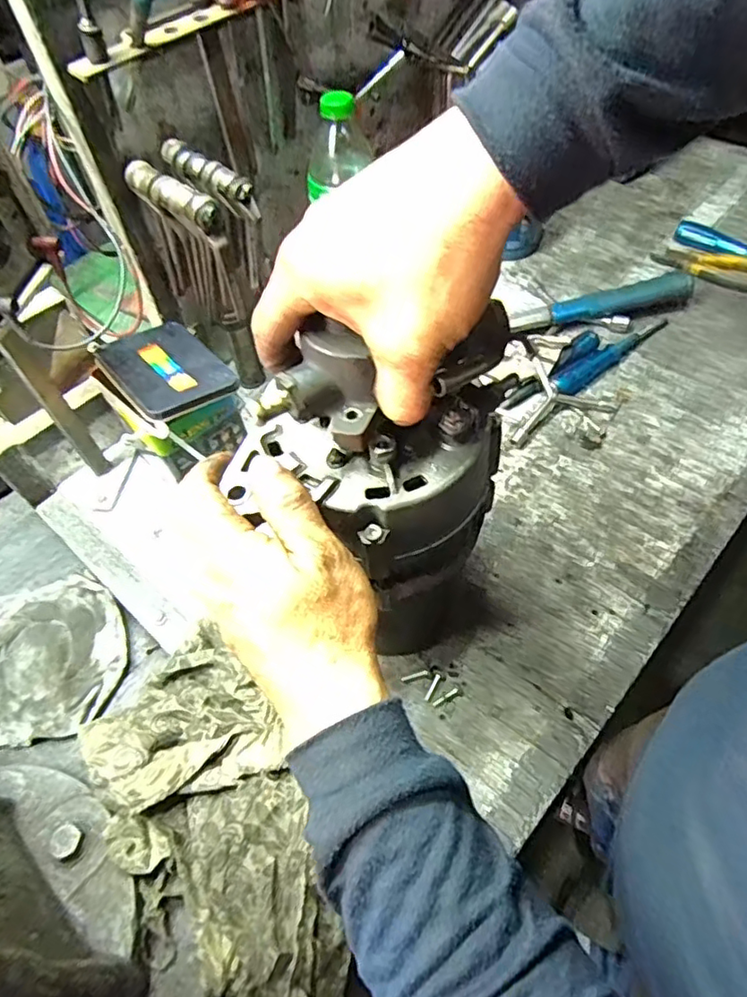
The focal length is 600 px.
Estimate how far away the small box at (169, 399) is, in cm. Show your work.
Edges: (134, 333), (230, 449)
True size across the line of sight ≈ 14.9 cm
Size in pixels = √((230 − 134)² + (449 − 333)²) = 151 px
Distance = focal length × true size ÷ size in pixels = 600 × 14.9 ÷ 151 = 59.2 cm
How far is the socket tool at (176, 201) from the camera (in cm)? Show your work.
Edges: (124, 170), (217, 222)
True size across the line of sight ≈ 9.1 cm
Size in pixels = √((217 − 124)² + (222 − 170)²) = 107 px
Distance = focal length × true size ÷ size in pixels = 600 × 9.1 ÷ 107 = 51.0 cm
